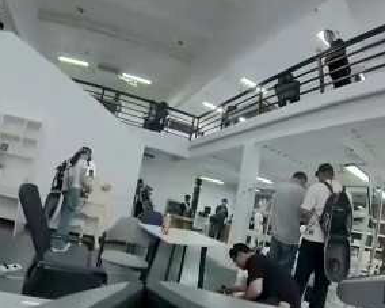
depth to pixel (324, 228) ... 173.0 cm.
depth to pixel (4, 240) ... 174.2 cm.
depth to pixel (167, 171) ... 521.1 cm.
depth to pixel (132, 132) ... 337.3 cm.
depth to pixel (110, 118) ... 321.3 cm.
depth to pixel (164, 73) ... 664.6 cm.
